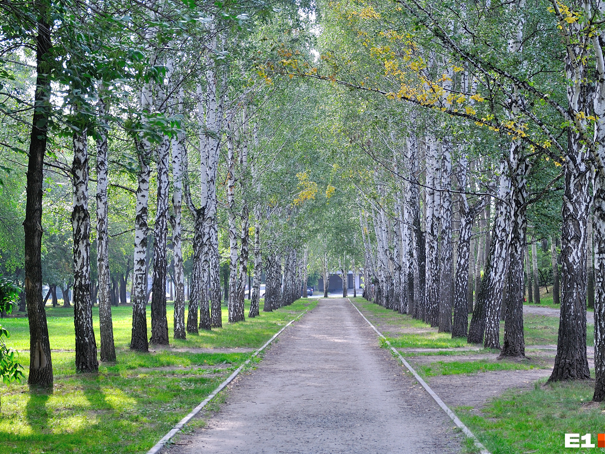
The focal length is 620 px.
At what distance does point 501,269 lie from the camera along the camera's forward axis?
16.6 metres

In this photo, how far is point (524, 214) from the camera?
15036mm

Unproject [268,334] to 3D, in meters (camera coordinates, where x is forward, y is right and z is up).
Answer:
(24.67, -1.32, -4.26)

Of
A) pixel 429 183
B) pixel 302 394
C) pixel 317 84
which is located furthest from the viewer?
pixel 317 84

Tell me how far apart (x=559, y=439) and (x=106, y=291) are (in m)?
11.0

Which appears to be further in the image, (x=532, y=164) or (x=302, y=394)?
(x=532, y=164)

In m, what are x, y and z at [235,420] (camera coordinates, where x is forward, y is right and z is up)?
(9.33, -1.00, -2.90)

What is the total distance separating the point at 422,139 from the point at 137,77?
21860mm

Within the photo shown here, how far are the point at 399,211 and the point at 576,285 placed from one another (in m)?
31.0

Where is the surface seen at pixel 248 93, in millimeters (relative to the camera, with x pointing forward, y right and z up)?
(27571, -2393, 5905)

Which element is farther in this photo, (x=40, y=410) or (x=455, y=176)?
(x=455, y=176)

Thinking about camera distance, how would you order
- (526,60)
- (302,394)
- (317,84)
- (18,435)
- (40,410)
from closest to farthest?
(18,435) → (40,410) → (302,394) → (526,60) → (317,84)

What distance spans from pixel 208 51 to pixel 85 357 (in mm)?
10727

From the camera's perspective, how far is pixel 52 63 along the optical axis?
882 cm

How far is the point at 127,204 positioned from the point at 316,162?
17213mm

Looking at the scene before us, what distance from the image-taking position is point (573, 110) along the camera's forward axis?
9741 mm

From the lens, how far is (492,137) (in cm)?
1468

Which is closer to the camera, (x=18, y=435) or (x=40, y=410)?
(x=18, y=435)

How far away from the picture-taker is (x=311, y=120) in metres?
37.9

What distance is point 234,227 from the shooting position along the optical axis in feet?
106

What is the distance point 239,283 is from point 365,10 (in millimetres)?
16174

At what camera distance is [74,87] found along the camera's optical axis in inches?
339

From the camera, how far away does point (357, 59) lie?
25730 millimetres
